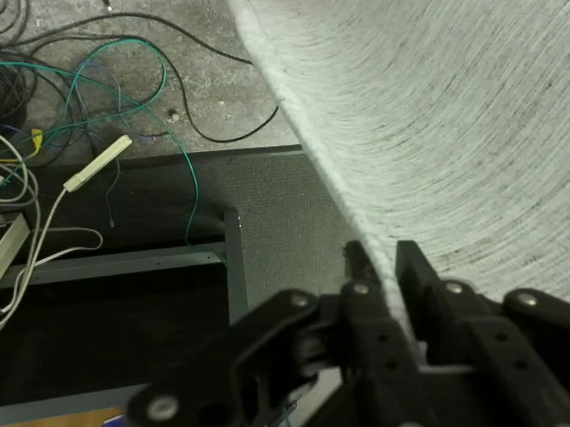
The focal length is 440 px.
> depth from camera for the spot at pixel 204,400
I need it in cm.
approximately 8.6 centimeters
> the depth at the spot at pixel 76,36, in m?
approximately 1.220 meters
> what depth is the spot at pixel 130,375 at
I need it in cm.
approximately 118.6 centimeters
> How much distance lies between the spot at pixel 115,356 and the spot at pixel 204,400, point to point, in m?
approximately 1.285 meters
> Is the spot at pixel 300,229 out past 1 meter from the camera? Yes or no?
yes
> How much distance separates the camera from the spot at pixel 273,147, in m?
approximately 1.441 meters
